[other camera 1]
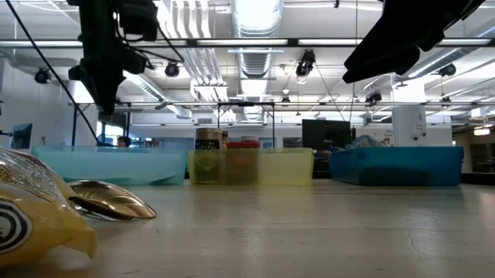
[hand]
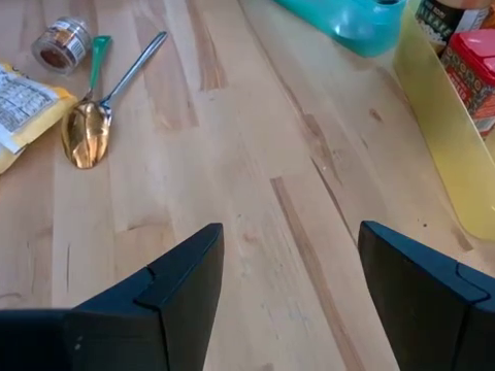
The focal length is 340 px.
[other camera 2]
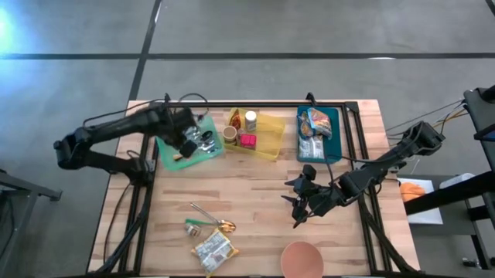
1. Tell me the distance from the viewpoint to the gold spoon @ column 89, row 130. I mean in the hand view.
approximately 30.4 cm
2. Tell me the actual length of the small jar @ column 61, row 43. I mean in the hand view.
approximately 6.5 cm
